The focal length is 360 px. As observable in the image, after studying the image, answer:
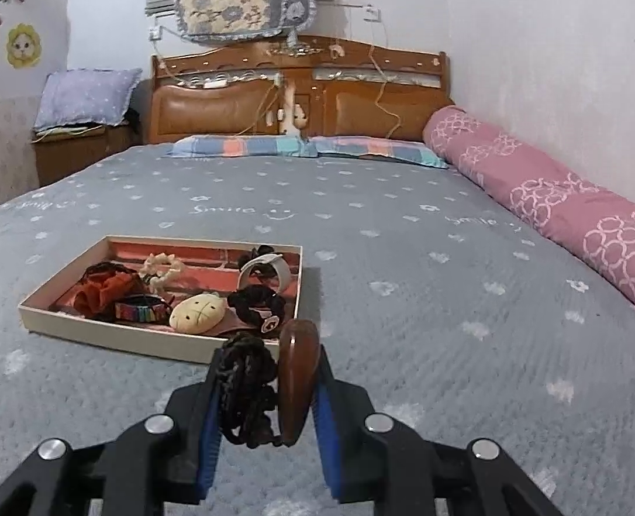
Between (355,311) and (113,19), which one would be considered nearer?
(355,311)

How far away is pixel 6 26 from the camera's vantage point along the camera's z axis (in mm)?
1139

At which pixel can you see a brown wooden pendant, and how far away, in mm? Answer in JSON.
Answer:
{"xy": [298, 376], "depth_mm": 96}

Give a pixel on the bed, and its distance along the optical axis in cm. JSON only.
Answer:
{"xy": [383, 253], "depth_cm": 61.1}

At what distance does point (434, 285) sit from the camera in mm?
510

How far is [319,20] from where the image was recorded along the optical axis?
5.896 ft

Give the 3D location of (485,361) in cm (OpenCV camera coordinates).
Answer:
(18.6, 11.0, 35.3)

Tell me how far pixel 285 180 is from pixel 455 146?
84.0 cm

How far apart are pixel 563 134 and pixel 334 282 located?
101.8 cm

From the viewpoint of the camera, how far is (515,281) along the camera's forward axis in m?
0.531

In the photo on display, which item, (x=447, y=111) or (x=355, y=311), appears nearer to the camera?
(x=355, y=311)

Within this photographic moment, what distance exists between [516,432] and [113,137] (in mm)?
2130

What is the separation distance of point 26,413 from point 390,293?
1.487 ft

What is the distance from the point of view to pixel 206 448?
2.70 inches

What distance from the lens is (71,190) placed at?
3.094 feet

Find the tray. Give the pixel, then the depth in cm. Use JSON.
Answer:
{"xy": [126, 338], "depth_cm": 32.3}

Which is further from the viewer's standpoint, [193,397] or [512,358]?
[512,358]

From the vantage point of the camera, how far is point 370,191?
3.475 ft

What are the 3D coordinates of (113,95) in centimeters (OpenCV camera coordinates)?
(-113.5, -95.2, 167.4)

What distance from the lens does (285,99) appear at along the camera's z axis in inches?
73.53
